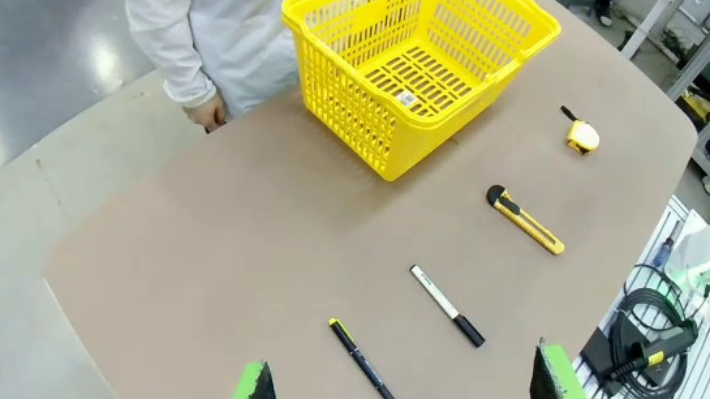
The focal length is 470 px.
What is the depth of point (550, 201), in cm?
71.7
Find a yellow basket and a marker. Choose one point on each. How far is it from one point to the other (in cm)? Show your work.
Yellow basket: pixel (409, 44), depth: about 80.8 cm
Marker: pixel (455, 316), depth: about 59.4 cm
Offset across the image: about 44.0 cm
Depth offset = 80.8 - 59.4 = 21.4 cm
Distance = sqrt(offset across the image^2 + depth offset^2) = sqrt(44.0^2 + 21.4^2) = 48.9 cm
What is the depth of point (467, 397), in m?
0.56
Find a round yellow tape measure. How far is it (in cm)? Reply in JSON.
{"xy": [582, 137], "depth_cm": 76.5}
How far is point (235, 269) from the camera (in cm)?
57.9
